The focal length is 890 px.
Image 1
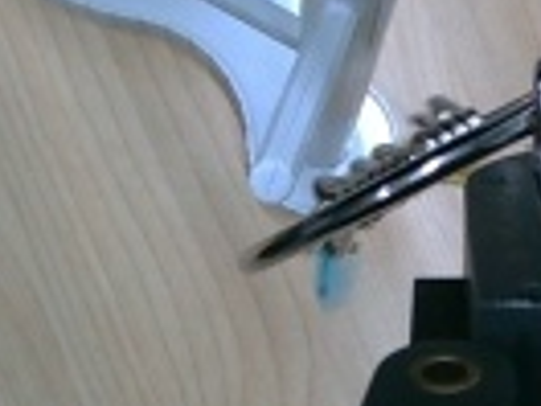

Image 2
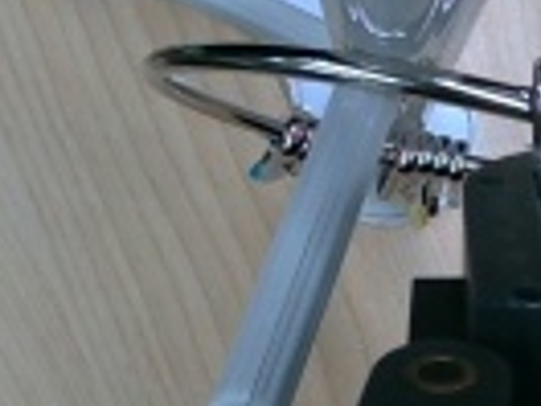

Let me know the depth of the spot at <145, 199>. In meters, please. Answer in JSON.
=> {"answer_m": 0.308}
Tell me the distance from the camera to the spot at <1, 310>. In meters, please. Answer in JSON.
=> {"answer_m": 0.311}
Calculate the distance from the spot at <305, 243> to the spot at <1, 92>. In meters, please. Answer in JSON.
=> {"answer_m": 0.245}
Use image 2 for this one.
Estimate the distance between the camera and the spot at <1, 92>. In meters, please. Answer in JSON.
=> {"answer_m": 0.316}
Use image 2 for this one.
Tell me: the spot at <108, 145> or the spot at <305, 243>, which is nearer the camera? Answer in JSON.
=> {"answer": "spot at <305, 243>"}
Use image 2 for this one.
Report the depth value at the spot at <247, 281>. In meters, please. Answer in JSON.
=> {"answer_m": 0.302}
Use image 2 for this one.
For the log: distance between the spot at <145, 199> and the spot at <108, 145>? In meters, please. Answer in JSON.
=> {"answer_m": 0.021}
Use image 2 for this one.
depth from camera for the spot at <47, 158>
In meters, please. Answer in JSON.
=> {"answer_m": 0.313}
